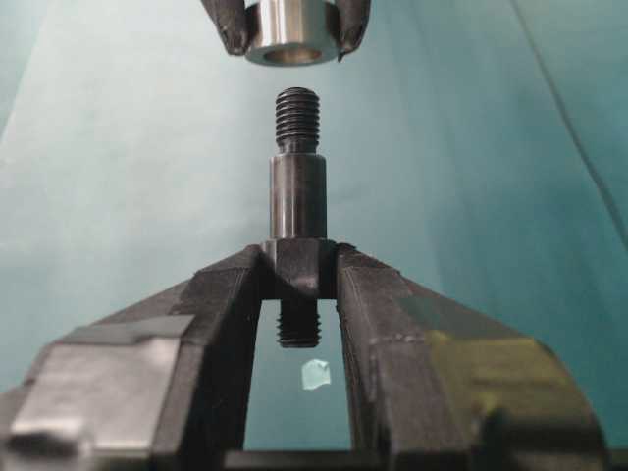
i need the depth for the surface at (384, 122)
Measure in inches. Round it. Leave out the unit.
14
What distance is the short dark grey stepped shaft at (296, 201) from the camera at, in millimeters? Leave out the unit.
152
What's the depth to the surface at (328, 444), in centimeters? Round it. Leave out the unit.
25
